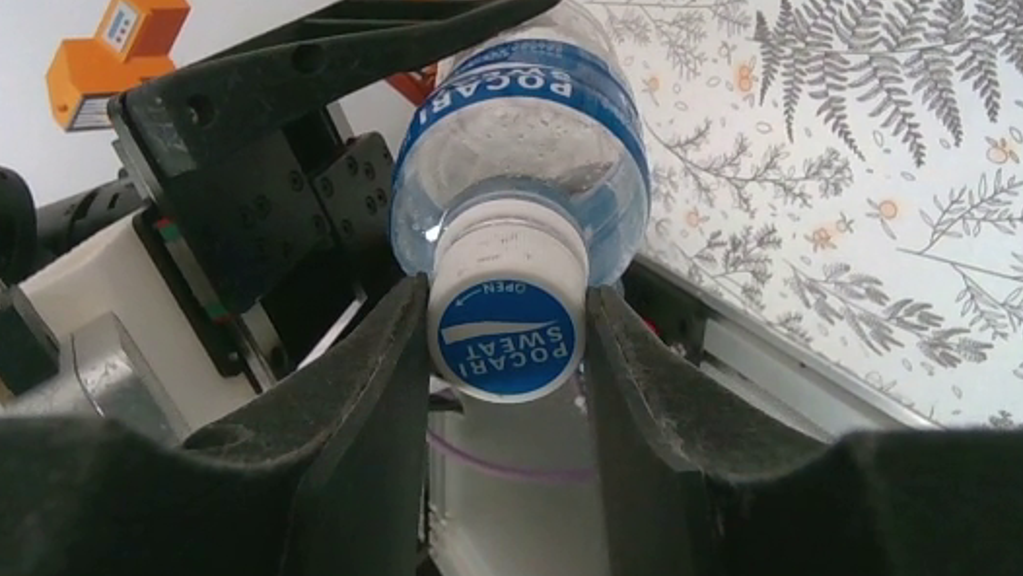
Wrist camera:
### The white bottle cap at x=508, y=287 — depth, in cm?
Its depth is about 13.1 centimeters.

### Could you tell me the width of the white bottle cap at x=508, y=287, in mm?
Approximately 27 millimeters.

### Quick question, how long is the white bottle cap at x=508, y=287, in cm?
3.8 centimeters end to end.

